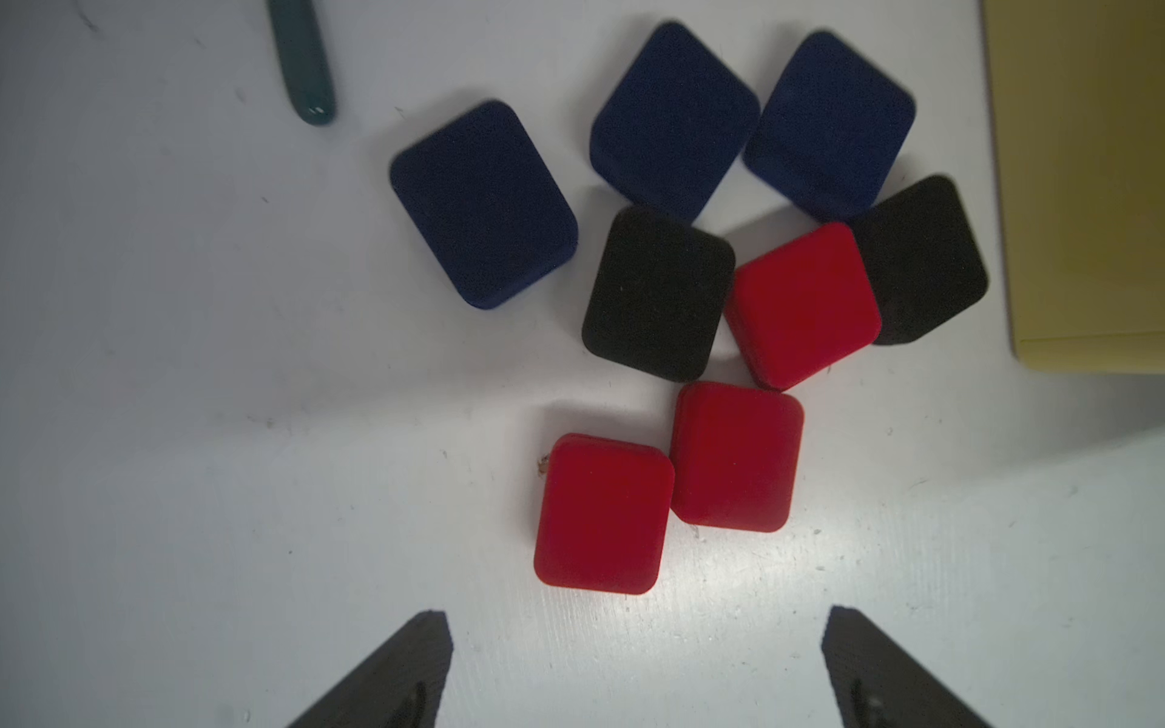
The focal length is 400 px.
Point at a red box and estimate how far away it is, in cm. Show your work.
Pixel: (608, 478)
Opposite edges: (542, 506), (666, 525)
Size in the image = sqrt((666 - 542)^2 + (525 - 506)^2) = 125 px
True size: about 5.4 cm
Depth = focal length * true size / size in the image = 400 * 5.4 / 125 = 17.3 cm
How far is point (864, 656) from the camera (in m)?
0.08
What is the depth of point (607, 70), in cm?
18.7
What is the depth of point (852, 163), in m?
0.19
